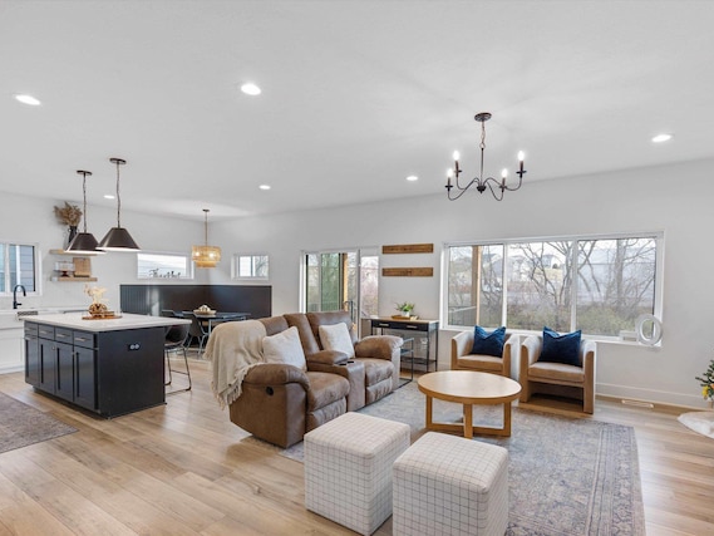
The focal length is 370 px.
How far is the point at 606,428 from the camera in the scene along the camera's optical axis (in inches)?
136

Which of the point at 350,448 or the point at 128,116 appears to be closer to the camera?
the point at 350,448

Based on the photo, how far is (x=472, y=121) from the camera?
3041 mm

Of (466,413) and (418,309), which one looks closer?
(466,413)

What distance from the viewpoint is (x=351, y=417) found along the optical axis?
8.52 ft

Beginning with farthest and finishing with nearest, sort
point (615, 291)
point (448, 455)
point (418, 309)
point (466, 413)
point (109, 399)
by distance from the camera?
point (418, 309), point (615, 291), point (109, 399), point (466, 413), point (448, 455)

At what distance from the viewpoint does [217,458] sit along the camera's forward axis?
2.99 metres

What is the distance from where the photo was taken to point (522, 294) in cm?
516

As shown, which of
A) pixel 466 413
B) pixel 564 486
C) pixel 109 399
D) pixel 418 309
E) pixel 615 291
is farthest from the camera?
pixel 418 309

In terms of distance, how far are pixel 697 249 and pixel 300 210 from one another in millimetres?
5966

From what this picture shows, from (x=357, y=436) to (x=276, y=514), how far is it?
670 mm

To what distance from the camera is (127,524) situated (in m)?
2.22

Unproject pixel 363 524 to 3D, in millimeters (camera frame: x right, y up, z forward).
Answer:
(40, -1448, 2097)

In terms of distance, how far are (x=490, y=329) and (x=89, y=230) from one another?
23.2 feet

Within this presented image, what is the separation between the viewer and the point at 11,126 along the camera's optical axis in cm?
336

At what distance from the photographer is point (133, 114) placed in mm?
3083

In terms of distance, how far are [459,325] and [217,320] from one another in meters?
4.28

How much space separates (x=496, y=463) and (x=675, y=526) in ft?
3.99

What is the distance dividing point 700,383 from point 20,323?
8.99 metres

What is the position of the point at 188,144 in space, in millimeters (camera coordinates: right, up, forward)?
(-1669, 1228, 3779)

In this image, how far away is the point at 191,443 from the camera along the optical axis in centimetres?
328

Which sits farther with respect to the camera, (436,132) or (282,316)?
(282,316)

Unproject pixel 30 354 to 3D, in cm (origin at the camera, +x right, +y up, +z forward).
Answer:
(-400, -106, 475)
